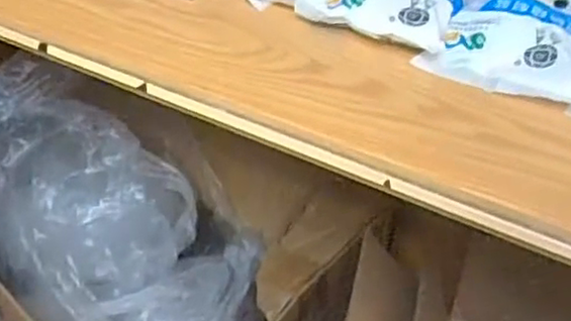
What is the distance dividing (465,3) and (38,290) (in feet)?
1.484

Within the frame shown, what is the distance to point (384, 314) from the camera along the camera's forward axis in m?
0.565

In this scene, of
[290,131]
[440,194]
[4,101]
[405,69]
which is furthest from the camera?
[4,101]

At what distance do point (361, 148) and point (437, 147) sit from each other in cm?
4.7

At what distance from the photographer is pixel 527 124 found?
0.427 metres

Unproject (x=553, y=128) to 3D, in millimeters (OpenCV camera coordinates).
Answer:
(173, -21, 424)

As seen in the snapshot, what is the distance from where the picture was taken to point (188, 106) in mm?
438

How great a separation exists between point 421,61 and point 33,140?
38.3cm

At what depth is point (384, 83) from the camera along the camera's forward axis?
452 millimetres

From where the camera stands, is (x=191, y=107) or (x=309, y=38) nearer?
(x=191, y=107)

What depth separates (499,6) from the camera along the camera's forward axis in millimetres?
496

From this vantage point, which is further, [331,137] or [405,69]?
[405,69]

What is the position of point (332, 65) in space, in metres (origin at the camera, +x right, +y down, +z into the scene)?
(0.034, -0.068, 0.471)

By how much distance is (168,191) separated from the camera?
76.9 centimetres

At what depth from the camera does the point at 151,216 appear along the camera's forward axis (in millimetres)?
657

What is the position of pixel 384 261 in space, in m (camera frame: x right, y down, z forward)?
(0.088, 0.090, 0.593)

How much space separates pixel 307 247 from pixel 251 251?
6.3cm

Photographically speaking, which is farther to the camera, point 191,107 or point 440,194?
point 191,107

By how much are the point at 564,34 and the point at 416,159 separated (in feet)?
0.526

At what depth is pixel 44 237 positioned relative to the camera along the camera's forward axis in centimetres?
61.4

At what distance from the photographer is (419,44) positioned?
1.551 feet

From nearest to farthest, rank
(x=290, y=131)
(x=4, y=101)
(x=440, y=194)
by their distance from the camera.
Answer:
1. (x=440, y=194)
2. (x=290, y=131)
3. (x=4, y=101)

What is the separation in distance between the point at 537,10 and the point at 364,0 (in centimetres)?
12.8
